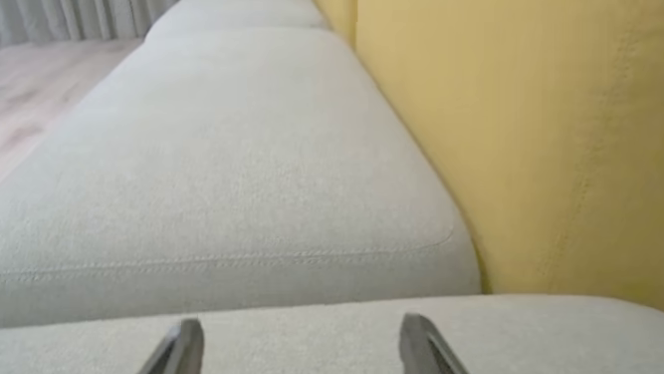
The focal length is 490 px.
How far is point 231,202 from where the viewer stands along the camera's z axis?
493 millimetres

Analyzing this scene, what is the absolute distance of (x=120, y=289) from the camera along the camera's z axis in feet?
1.411

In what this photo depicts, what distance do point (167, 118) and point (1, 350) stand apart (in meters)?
0.440

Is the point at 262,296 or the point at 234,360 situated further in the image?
the point at 262,296

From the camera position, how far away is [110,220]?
18.49 inches

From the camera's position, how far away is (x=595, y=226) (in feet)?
1.408

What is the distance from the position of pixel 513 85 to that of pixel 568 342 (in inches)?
10.48

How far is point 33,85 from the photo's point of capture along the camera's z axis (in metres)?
2.364

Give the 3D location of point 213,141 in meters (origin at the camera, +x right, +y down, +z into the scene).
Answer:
(-0.143, -0.054, 0.608)

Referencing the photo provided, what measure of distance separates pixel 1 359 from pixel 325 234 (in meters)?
0.283

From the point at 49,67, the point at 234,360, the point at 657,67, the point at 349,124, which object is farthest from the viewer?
the point at 49,67

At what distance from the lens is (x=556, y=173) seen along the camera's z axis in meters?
0.439

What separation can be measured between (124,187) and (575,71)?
426 mm

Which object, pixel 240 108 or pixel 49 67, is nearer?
pixel 240 108

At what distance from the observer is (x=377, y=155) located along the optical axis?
0.610 meters

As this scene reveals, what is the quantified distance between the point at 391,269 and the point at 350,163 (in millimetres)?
160

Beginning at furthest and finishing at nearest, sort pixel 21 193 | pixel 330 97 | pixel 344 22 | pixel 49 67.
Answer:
pixel 49 67
pixel 344 22
pixel 330 97
pixel 21 193

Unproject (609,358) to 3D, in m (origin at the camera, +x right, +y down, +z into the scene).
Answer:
(0.172, 0.105, 0.300)

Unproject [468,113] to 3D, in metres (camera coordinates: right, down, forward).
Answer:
(0.152, -0.079, 0.592)

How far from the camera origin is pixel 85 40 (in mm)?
3322

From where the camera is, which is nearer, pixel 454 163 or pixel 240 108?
pixel 454 163

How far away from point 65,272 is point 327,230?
0.810ft

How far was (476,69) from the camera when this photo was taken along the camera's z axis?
0.582m
